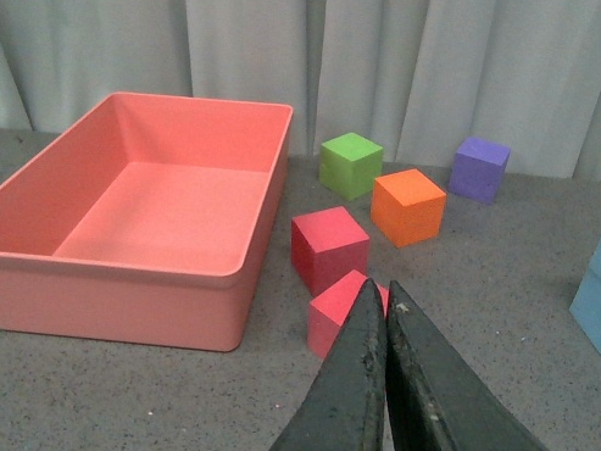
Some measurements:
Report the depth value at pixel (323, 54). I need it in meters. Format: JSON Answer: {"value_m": 0.638}
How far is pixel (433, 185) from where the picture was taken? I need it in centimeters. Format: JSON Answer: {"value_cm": 55.7}
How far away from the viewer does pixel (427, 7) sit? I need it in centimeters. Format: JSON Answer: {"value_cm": 60.6}
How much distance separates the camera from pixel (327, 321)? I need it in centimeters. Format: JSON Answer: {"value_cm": 40.0}
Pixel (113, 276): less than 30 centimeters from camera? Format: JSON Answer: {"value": false}
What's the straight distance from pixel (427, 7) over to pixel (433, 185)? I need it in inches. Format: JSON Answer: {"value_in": 9.4}
